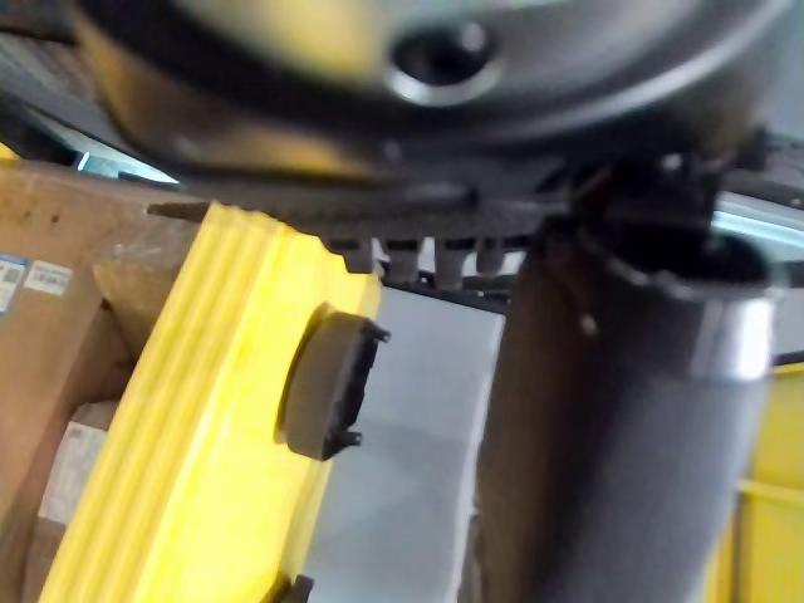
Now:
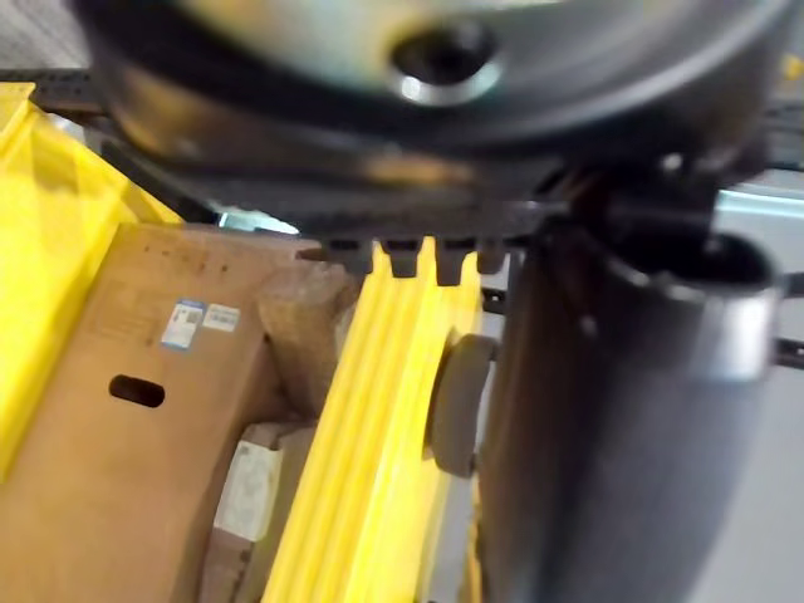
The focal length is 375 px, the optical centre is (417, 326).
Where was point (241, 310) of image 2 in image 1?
[74, 271]
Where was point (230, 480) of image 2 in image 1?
[57, 466]
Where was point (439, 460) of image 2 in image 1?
[291, 443]
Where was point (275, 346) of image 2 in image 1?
[117, 314]
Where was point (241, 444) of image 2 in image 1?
[72, 425]
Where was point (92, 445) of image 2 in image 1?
out of view
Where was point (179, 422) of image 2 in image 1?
out of view
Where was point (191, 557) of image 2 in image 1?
[11, 549]
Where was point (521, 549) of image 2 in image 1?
on the gripper
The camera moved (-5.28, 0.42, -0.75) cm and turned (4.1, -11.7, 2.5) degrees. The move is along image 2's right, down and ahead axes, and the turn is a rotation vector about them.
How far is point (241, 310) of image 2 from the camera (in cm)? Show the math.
Match in image 1: (74, 271)
Lens distortion: small
Without the rotation = (74, 271) rotated by (-4.1, 11.7, -2.5) degrees = (194, 315)
Parallax in x = 194 - 241 = -47 px
Pixels from centre = 194 - 417 = -223 px
Depth = (focal length * move right - pixels from centre * move ahead) / parallax = (375 * (-5.28) - (-223) * (-0.75)) / (-47) = (-1980 - 167.25) / (-47) = -2147.25 / (-47) = 45.7 cm
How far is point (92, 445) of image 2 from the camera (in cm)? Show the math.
Match in image 1: out of view, so can't triangulate
Estimated depth ~ 45.8 cm
